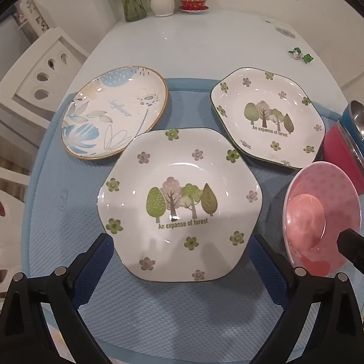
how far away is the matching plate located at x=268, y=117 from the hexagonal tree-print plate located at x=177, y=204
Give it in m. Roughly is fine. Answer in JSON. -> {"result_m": 0.19}
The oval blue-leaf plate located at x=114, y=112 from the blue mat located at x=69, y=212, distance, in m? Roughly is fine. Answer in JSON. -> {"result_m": 0.18}
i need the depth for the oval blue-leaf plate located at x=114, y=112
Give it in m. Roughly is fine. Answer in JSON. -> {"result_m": 0.25}
